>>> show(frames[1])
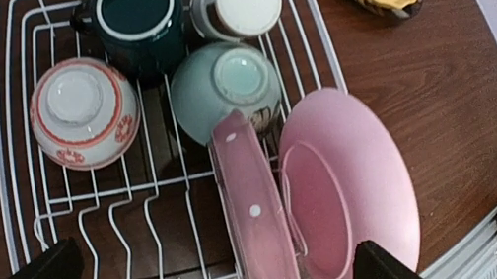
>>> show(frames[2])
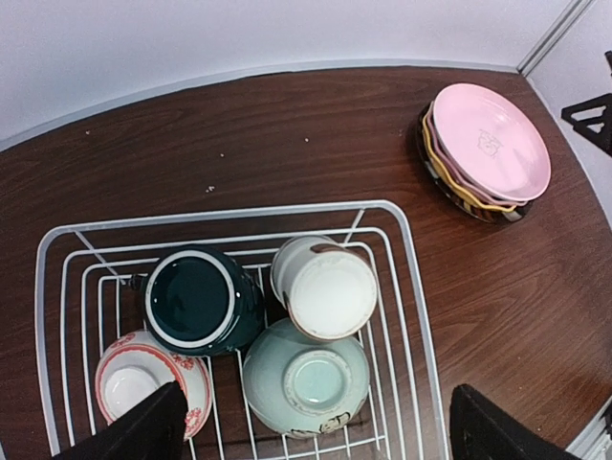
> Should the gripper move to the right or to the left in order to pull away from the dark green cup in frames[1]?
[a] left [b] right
[b] right
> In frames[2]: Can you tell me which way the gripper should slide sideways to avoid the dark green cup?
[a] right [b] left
[a] right
